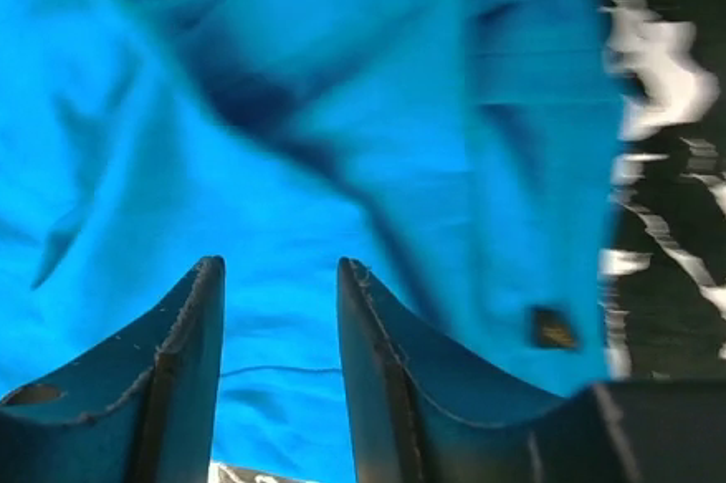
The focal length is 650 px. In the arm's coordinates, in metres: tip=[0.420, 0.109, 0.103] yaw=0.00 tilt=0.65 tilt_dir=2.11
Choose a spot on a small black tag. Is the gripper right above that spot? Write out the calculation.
Small black tag: at (553, 334)
Spot straight below the gripper: (363, 177)
Gap right in the picture ≈ 0.065 m
Gap up in the picture ≈ -0.053 m
Picture right, in the arm's axes = (cos(yaw), sin(yaw)) = (cos(0.00), sin(0.00)) = (1.000, 0.000)
Picture up, in the arm's axes = (-sin(yaw), cos(yaw)) = (0.000, 1.000)
Move = gap right × picture right + gap up × picture up = 0.065 × (1.000, 0.000) + (-0.053) × (0.000, 1.000) = (0.065, -0.053) m
New position = tip + move = (0.420, 0.109) + (0.065, -0.053) = (0.485, 0.056) m
Length of the move = √(0.065² + (-0.053)²) = 0.084 m
Lined up (within 0.02 m)? 0.084 ≥ 0.02, so no
